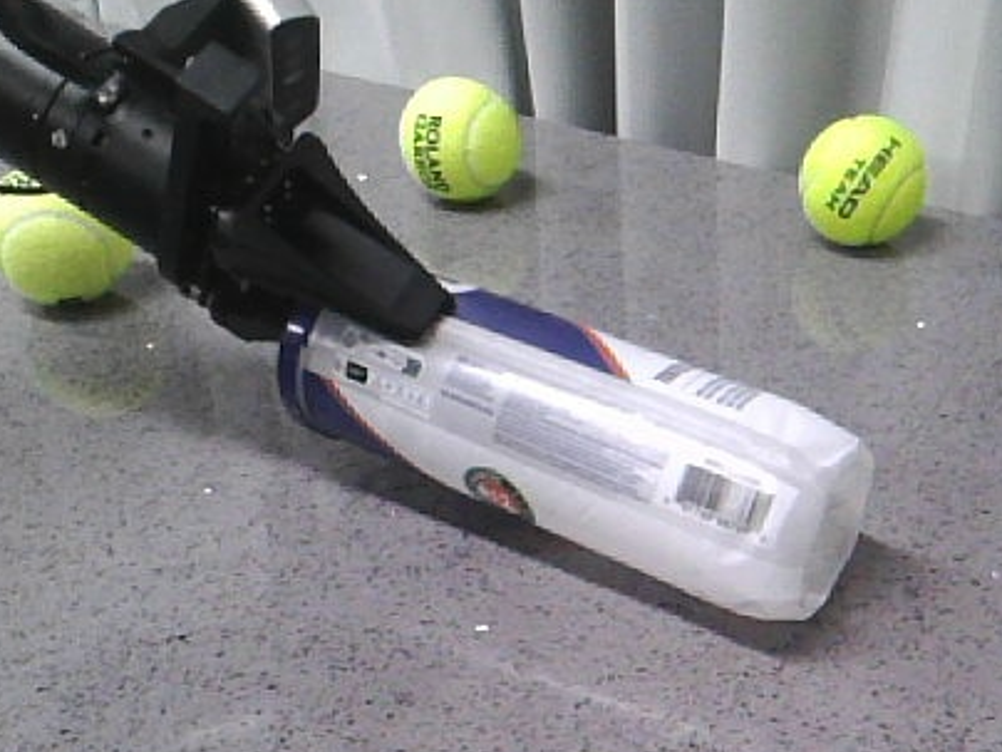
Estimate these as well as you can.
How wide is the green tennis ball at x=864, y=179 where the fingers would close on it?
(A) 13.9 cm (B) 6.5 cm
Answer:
B
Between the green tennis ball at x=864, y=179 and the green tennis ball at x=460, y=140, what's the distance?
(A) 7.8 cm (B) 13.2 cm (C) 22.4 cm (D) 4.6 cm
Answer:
C
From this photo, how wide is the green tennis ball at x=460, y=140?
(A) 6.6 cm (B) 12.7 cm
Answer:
A
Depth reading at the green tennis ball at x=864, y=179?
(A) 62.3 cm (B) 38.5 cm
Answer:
A
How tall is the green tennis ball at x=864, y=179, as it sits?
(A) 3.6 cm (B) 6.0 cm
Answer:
B
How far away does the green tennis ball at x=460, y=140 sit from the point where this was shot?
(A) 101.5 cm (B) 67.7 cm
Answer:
B
